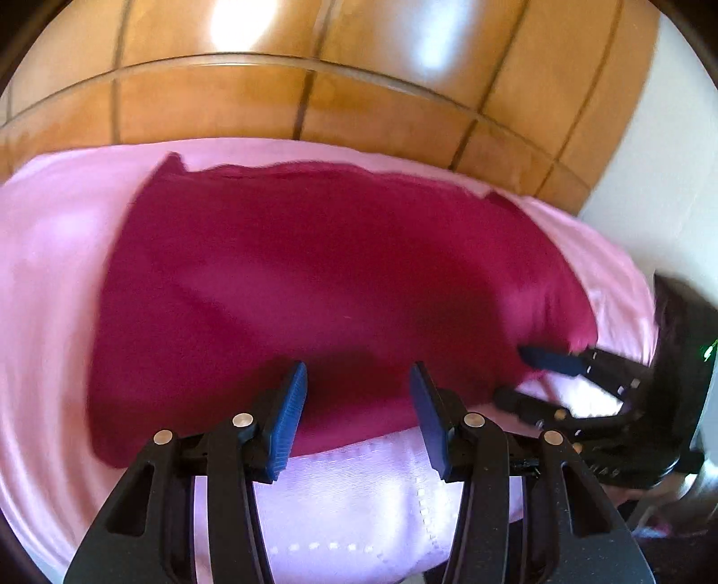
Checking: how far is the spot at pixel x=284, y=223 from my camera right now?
167 millimetres

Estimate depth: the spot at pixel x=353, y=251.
173 millimetres

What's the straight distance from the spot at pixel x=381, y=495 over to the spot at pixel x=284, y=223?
168 millimetres

